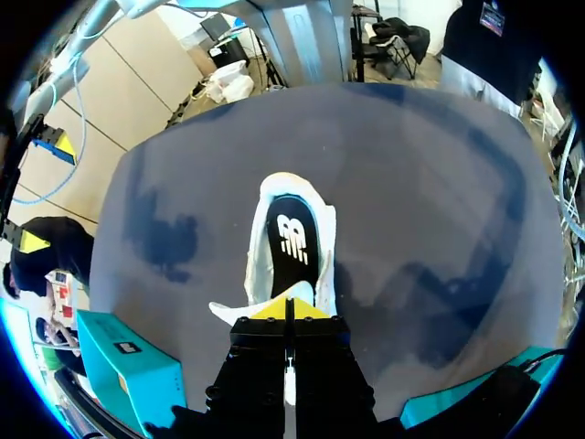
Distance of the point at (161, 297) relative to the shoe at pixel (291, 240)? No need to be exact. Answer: 32 cm
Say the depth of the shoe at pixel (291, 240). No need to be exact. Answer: 21 cm
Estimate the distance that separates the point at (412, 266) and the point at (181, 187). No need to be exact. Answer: 47 cm
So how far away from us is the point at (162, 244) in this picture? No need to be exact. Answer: 35 cm
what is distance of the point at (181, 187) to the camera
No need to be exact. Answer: 39 cm
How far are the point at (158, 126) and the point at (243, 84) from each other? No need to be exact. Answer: 118 cm
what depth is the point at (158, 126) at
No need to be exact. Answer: 175 cm
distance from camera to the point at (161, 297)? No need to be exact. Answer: 32 cm
